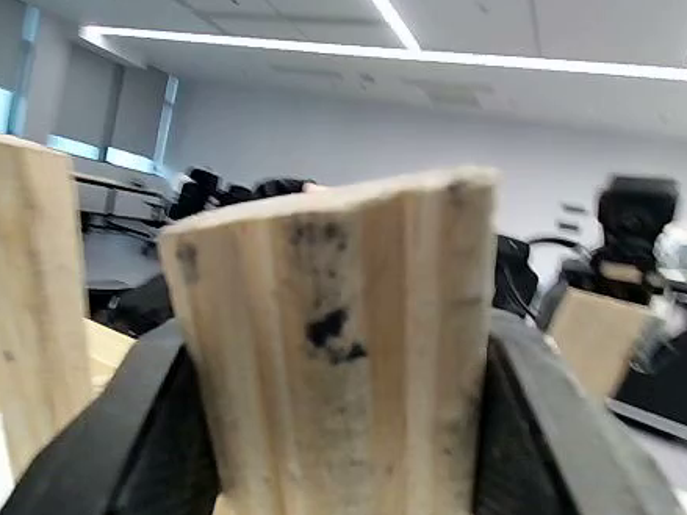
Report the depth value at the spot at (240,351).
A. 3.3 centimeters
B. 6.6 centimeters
B
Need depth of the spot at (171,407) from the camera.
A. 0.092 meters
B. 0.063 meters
B
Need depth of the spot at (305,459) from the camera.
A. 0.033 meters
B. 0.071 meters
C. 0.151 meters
B
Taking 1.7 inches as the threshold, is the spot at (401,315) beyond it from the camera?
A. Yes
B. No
A
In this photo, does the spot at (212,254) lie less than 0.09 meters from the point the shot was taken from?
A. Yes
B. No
A
